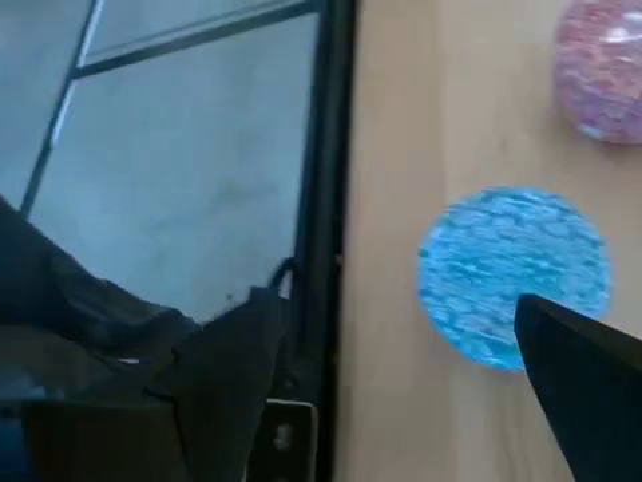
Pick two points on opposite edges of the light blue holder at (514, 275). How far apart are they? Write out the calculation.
Physical span ≈ 6.0 cm
Edge pixels: (434, 323), (586, 219)
Span in the image = sqrt((586 - 434)^2 + (323 - 219)^2) = 184 px
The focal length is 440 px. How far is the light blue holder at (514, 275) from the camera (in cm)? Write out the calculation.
Distance from the camera = focal length * physical span / span in the image = 440 * 6.0 / 184 = 14.3 cm
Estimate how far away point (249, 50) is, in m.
1.551
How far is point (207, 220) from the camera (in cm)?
133.3
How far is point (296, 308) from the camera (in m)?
0.209
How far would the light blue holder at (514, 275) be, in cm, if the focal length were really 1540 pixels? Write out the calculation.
Distance from the camera = focal length * physical span / span in the image = 1540 * 6.0 / 184 = 50.2 cm
